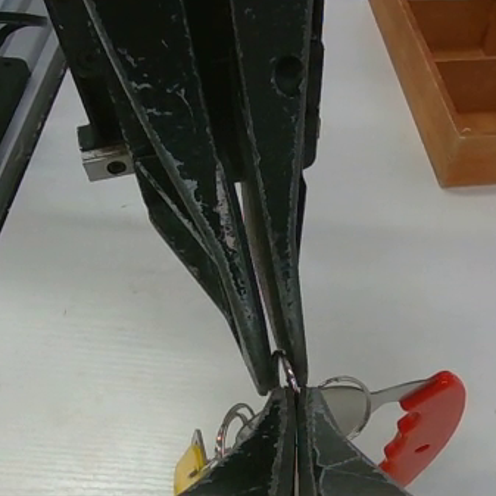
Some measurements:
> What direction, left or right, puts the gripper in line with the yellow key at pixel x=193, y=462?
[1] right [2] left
[2]
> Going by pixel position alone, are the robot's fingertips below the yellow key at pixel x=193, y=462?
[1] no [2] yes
[1]
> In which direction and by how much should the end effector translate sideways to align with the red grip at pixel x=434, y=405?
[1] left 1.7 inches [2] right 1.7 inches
[2]
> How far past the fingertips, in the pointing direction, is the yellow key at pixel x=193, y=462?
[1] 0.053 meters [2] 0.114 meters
[1]
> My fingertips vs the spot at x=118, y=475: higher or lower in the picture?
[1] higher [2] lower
[1]
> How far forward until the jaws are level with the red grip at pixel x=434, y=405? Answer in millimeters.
18 millimeters
